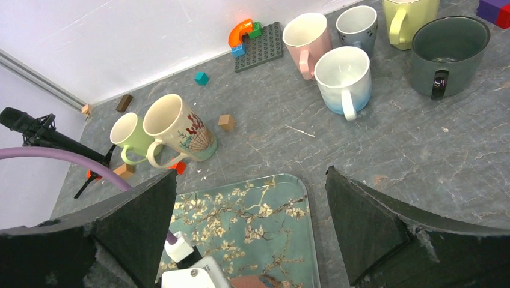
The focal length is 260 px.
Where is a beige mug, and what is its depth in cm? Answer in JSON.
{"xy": [177, 130], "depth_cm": 47.1}
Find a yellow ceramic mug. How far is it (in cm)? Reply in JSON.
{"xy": [408, 13], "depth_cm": 40.6}
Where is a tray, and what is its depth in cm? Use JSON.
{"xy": [243, 219], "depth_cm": 46.0}
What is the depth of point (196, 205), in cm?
51.7
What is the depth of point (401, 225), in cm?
7.4
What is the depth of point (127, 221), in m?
0.090
